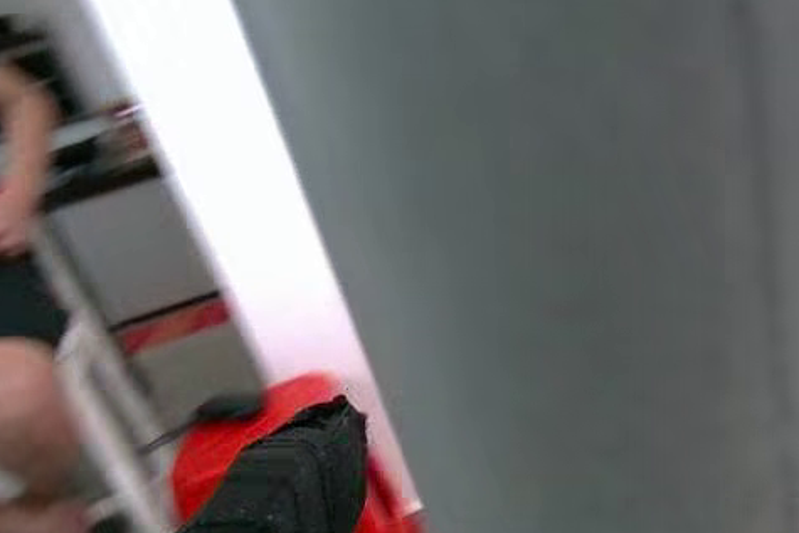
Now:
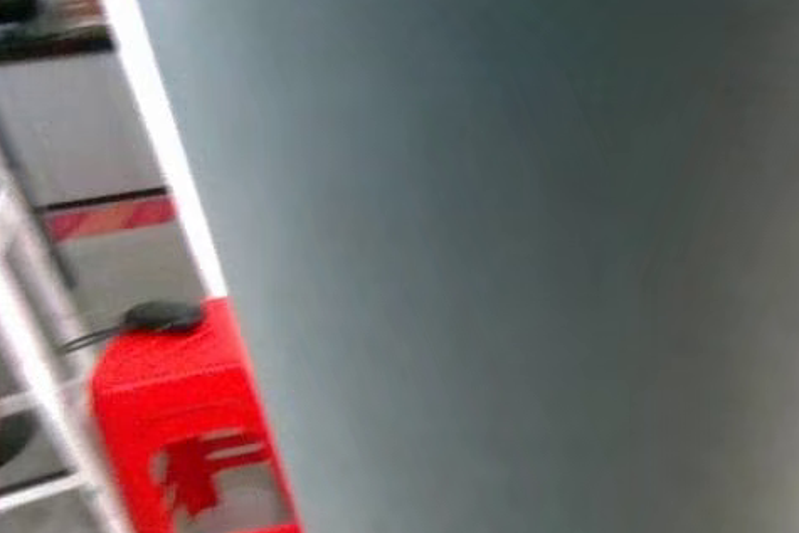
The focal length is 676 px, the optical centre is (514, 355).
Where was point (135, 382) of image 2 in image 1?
[211, 471]
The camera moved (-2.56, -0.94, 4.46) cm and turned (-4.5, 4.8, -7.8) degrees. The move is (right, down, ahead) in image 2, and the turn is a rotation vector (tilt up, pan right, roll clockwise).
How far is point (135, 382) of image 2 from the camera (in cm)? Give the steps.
In image 1: (211, 471)
Lens distortion: small
Corrected for the turn = (211, 471) rotated by (4.5, -4.8, 7.8) degrees = (133, 374)
Shift in y = 374 − 382 = -8 px, too small to triangulate
Depth by eye ≈ 84.9 cm
